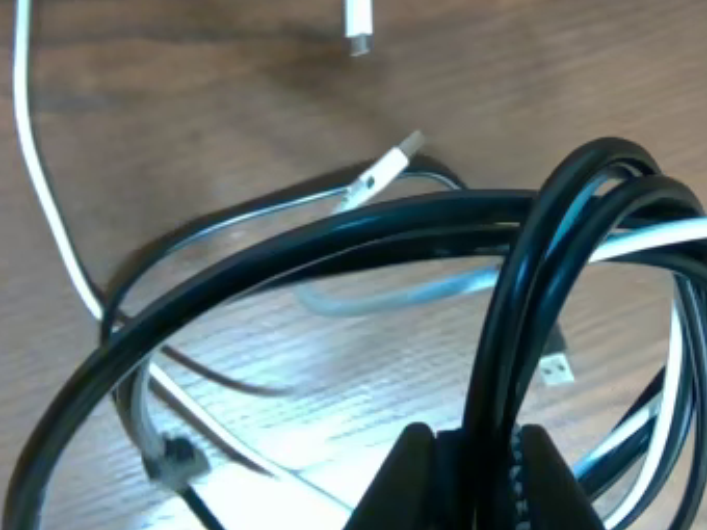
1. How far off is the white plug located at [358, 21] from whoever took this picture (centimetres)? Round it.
As far as I can tell, the white plug located at [358, 21] is 24cm from the camera.
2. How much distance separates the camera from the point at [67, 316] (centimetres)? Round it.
Relative to the camera, the point at [67, 316] sits at a depth of 24cm.
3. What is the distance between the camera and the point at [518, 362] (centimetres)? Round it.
In camera coordinates, the point at [518, 362] has a depth of 9cm.
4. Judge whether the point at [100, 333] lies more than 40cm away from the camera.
No.
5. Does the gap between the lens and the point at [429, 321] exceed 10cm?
Yes.
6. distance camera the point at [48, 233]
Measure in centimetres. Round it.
Relative to the camera, the point at [48, 233] sits at a depth of 24cm.
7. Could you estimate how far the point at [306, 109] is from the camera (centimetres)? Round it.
The distance between the lens and the point at [306, 109] is 24cm.
